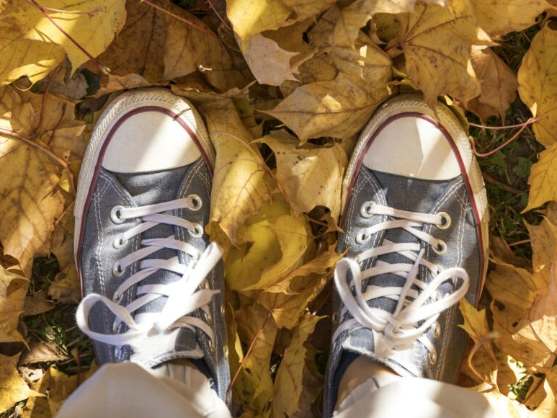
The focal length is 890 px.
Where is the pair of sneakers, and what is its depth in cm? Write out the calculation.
Pixel: (186, 277)
Edges: (77, 236), (485, 248)
Apparent size = √((485 - 77)² + (248 - 236)²) = 408 px
True size ≈ 29.7 cm
Distance = focal length × true size / apparent size = 890 × 29.7 / 408 = 64.8 cm
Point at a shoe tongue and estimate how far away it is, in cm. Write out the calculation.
Pixel: (147, 197)
Edges: (150, 172), (178, 342)
Apparent size = √((178 - 150)² + (342 - 172)²) = 172 px
True size ≈ 12.6 cm
Distance = focal length × true size / apparent size = 890 × 12.6 / 172 = 65.2 cm
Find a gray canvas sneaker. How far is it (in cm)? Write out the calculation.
Pixel: (408, 244)
Edges: (395, 370), (424, 102)
Apparent size = √((424 - 395)² + (370 - 102)²) = 270 px
True size ≈ 19.6 cm
Distance = focal length × true size / apparent size = 890 × 19.6 / 270 = 64.6 cm
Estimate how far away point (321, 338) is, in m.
0.68
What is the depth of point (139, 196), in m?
0.66
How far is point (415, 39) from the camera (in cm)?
58.8
